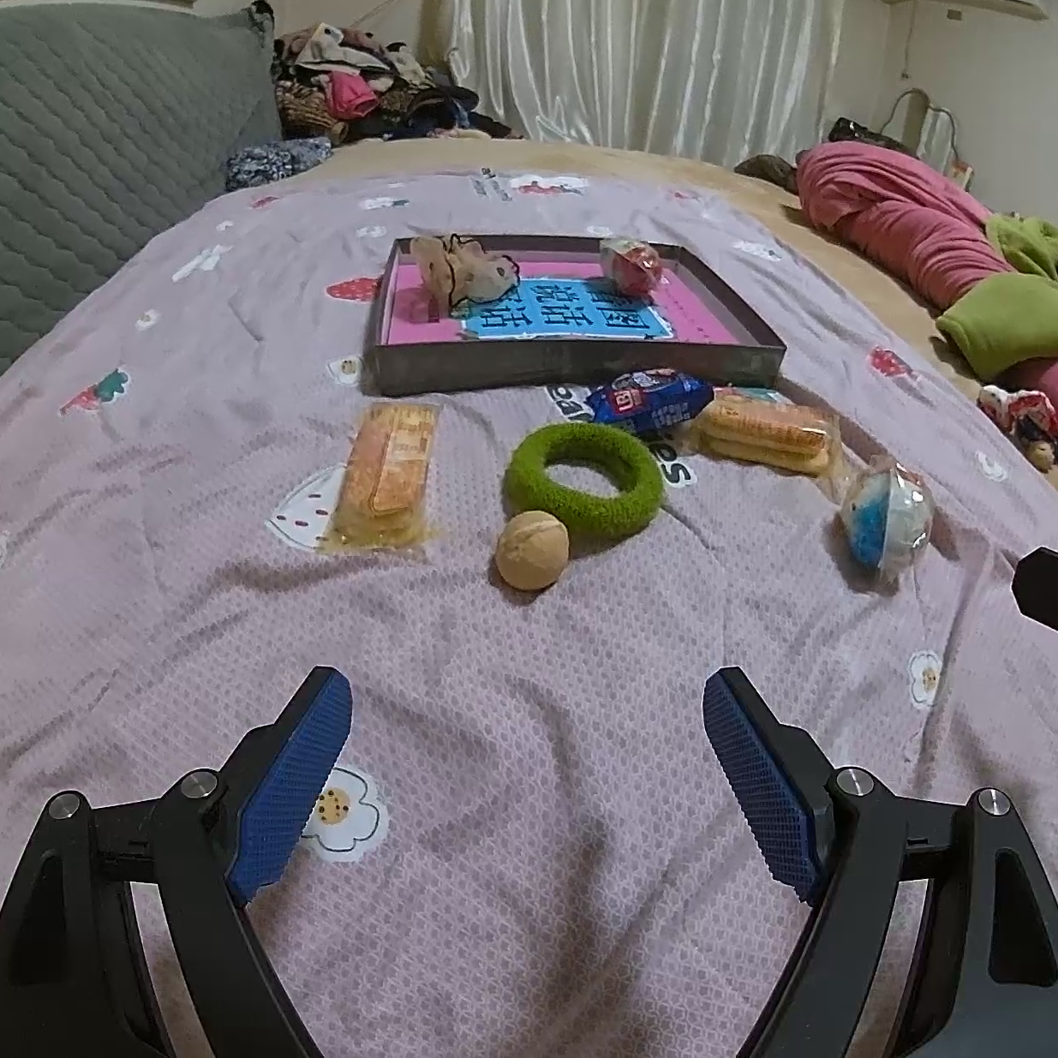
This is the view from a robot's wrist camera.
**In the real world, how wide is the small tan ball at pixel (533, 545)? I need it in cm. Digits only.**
3.1

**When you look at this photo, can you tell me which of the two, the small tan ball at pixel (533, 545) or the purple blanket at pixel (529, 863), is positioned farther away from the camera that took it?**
small tan ball

